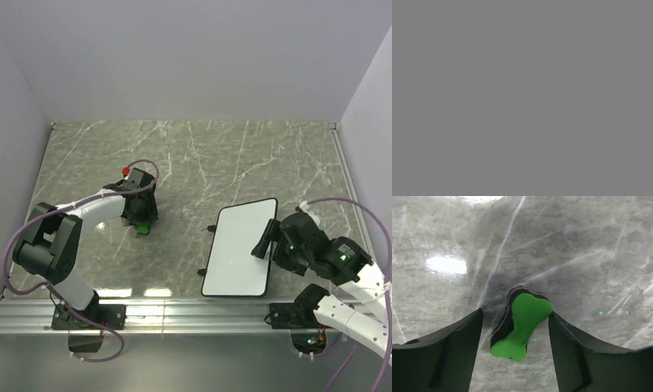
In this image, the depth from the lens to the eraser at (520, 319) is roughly 13.5 cm.
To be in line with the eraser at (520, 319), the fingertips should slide 0.5 cm right.
